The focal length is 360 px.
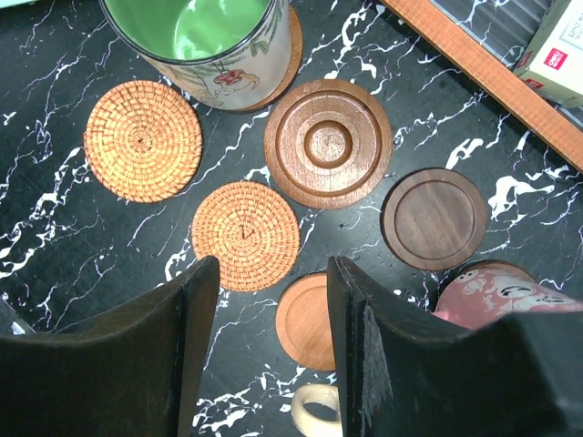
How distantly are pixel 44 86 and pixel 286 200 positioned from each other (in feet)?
0.798

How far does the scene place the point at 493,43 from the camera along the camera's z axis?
298 millimetres

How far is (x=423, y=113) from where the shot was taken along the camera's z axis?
307 millimetres

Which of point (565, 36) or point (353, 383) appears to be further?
point (565, 36)

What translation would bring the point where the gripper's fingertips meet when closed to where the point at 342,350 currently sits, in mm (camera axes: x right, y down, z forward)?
(24, 23, -38)

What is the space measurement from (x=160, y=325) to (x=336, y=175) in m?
0.246

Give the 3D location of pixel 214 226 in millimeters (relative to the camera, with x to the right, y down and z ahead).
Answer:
(-69, 4, 320)

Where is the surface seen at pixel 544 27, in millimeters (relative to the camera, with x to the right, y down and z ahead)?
(197, -151, 277)

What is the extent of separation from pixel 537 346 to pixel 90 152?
1.180ft

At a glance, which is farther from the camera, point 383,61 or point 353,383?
point 383,61

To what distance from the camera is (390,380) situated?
6.4 centimetres

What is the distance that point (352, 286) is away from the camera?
10.4cm

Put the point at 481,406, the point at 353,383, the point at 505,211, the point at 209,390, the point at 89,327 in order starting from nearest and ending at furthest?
1. the point at 481,406
2. the point at 89,327
3. the point at 353,383
4. the point at 505,211
5. the point at 209,390

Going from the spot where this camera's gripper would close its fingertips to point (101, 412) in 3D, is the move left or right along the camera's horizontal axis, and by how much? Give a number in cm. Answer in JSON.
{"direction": "left", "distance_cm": 2.3}

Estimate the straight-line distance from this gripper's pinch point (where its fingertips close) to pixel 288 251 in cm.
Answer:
16.9

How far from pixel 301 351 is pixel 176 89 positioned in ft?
0.851

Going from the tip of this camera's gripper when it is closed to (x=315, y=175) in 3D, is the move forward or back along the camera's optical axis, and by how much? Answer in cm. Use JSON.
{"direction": "forward", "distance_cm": 15.8}

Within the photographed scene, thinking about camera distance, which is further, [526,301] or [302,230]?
[302,230]

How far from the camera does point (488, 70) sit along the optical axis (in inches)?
10.93

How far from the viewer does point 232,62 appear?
0.665 feet

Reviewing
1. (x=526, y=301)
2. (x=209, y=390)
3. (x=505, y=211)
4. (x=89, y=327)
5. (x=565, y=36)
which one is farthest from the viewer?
(x=209, y=390)

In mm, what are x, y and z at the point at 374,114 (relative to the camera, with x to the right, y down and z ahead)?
(69, -90, 299)

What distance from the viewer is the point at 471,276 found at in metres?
0.289

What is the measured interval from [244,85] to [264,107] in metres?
0.069

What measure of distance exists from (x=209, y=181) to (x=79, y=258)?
0.476 ft

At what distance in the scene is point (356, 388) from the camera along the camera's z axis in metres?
0.091

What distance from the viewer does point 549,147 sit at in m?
0.304
